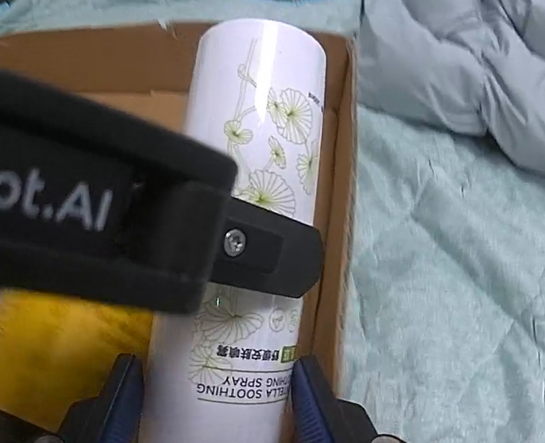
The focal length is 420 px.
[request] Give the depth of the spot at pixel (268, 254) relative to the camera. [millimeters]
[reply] 94 mm, roughly.
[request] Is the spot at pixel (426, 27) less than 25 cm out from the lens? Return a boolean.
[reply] False
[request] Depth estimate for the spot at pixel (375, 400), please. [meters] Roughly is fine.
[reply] I'd estimate 0.18 m.
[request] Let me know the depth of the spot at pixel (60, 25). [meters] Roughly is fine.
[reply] Depth: 0.61 m.
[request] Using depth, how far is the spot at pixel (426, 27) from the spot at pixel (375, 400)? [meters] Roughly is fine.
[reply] Approximately 0.34 m.
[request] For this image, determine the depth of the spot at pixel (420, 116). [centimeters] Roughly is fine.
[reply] About 37 cm.
